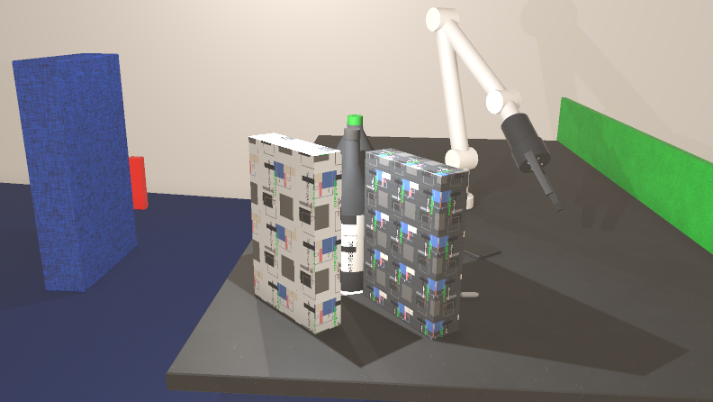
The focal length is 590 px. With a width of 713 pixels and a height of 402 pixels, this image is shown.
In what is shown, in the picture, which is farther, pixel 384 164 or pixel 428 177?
pixel 384 164

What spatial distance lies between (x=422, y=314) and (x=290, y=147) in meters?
0.34

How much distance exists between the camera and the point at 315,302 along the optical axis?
3.086ft

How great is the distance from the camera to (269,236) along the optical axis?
39.88 inches

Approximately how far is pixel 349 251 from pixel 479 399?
363 mm

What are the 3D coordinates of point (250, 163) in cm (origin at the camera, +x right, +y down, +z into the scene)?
(-18.2, -6.4, 101.7)

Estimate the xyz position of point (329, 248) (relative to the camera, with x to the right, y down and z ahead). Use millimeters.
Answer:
(-42, 75, 934)

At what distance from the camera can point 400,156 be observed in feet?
3.24

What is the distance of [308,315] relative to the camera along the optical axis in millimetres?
963

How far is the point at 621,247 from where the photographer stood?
1.35 m

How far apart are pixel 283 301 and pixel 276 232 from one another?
0.12 metres

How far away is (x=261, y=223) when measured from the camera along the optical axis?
40.38 inches

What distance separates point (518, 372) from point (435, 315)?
0.491ft

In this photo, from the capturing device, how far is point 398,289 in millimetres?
1002

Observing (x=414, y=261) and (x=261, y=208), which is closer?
(x=414, y=261)

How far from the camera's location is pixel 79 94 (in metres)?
2.57

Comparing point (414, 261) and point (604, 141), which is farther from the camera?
point (604, 141)
